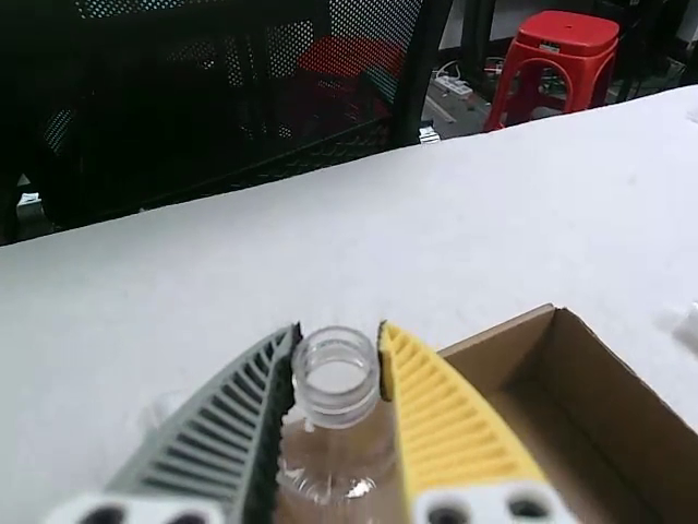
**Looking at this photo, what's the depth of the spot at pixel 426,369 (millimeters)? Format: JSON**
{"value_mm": 118}

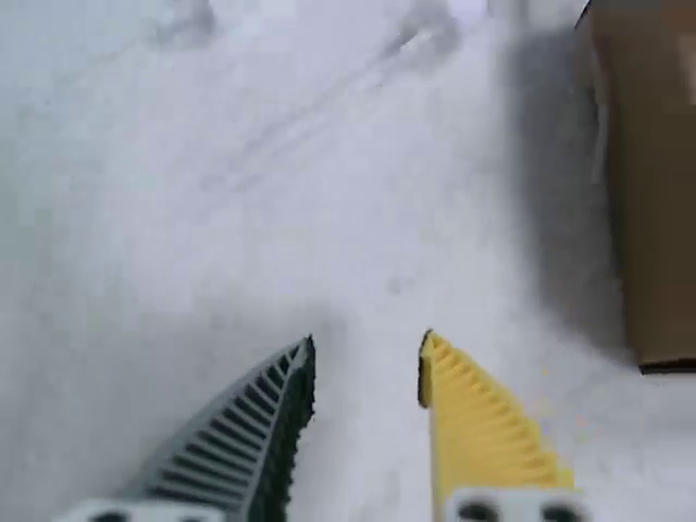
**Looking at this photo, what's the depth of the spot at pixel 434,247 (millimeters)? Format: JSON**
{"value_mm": 196}

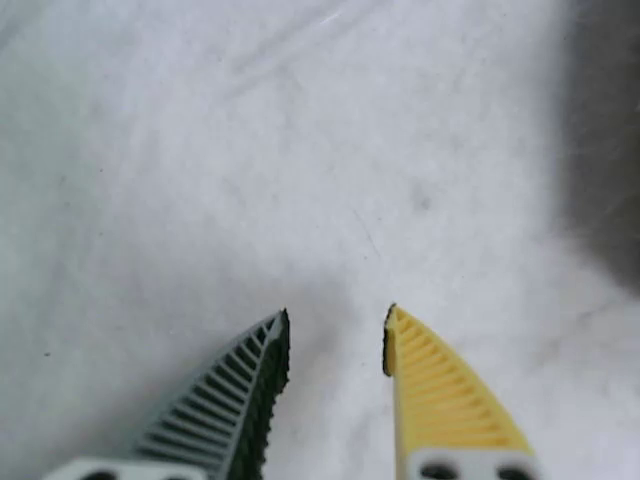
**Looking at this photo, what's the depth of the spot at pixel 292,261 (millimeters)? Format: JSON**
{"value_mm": 153}

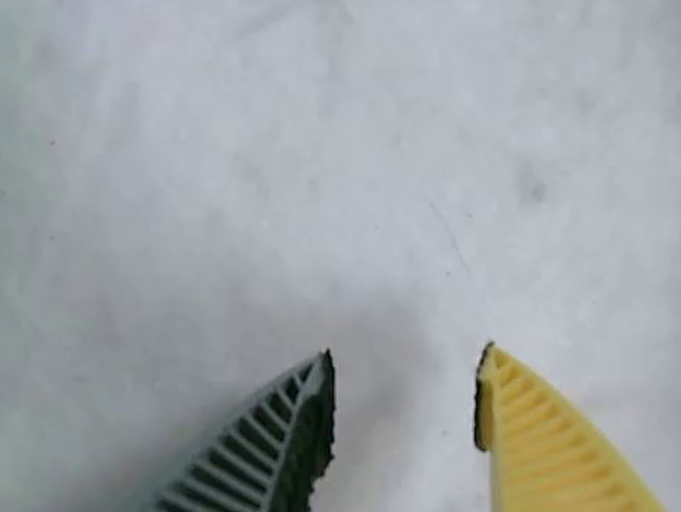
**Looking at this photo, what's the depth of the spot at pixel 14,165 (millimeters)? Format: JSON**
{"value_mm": 159}

